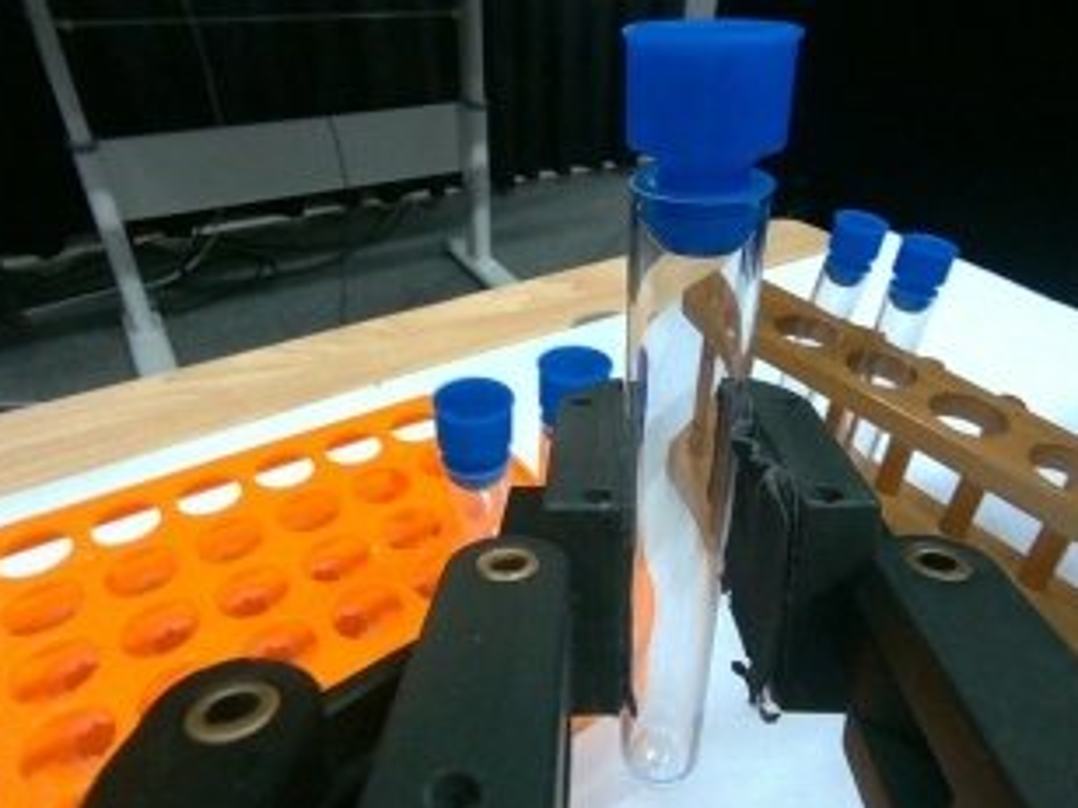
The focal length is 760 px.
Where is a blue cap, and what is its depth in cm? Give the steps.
Pixel: (474, 400)
Opposite edges: (472, 379), (472, 487)
Size in pixels = 487 - 379 = 108 px
Physical size ≈ 2.2 cm
Distance from the camera = focal length · physical size / size in pixels = 760 · 2.2 / 108 = 15.5 cm
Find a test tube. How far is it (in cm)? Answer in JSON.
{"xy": [712, 68], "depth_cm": 5.5}
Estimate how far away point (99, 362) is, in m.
1.498
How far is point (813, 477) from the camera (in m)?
0.078
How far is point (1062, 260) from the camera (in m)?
1.002
